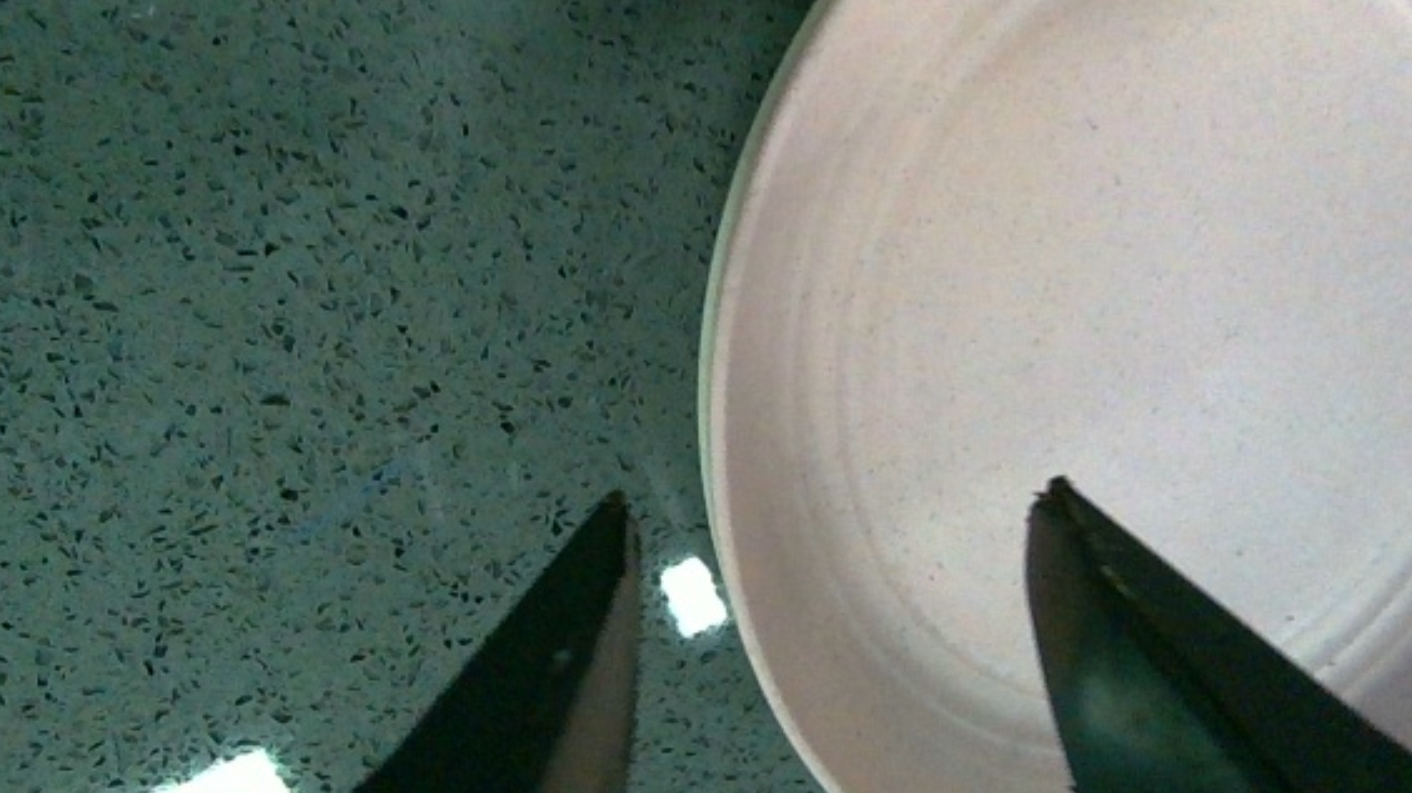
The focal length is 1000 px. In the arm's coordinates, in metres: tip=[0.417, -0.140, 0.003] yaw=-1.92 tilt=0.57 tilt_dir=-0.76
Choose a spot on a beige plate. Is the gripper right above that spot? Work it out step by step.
Beige plate: pixel (1127, 196)
Spot straight below the gripper: (706, 449)
Error right in the picture ≈ 0.088 m
Error up in the picture ≈ 0.044 m
Picture right, in the arm's axes = (cos(yaw), sin(yaw)) = (cos(-1.92), sin(-1.92)) = (-0.342, -0.940)
Picture up, in the arm's axes = (-sin(yaw), cos(yaw)) = (0.940, -0.342)
Move = error right × picture right + error up × picture up = 0.088 × (-0.342, -0.940) + 0.044 × (0.940, -0.342) = (0.011, -0.098) m
New position = tip + move = (0.417, -0.140) + (0.011, -0.098) = (0.428, -0.238) m
Distance to move = √(0.011² + (-0.098)²) = 0.099 m
Lined up (within 0.02 m)? 0.099 ≥ 0.02, so no
